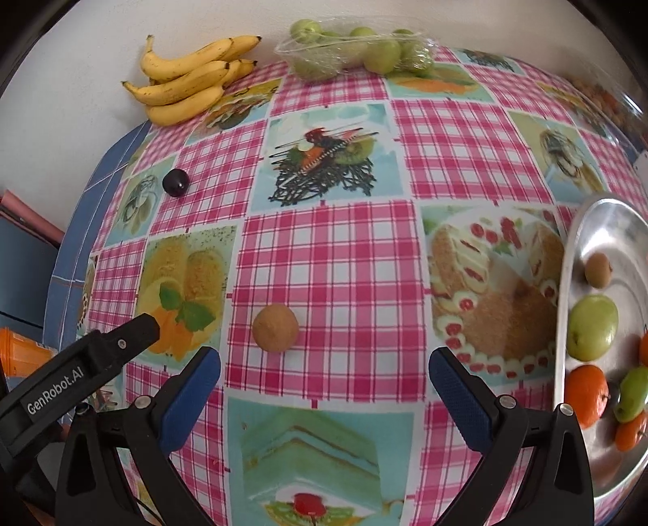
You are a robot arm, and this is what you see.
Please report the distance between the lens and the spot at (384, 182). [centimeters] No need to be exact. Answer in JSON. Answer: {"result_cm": 16}
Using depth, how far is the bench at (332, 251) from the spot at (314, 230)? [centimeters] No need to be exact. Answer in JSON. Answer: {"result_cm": 2}
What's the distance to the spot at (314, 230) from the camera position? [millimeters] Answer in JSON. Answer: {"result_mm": 162}
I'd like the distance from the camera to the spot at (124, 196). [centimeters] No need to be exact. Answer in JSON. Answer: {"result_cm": 26}
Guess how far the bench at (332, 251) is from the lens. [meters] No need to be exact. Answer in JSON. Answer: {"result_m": 0.15}
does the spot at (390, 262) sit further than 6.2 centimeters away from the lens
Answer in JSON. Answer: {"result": true}
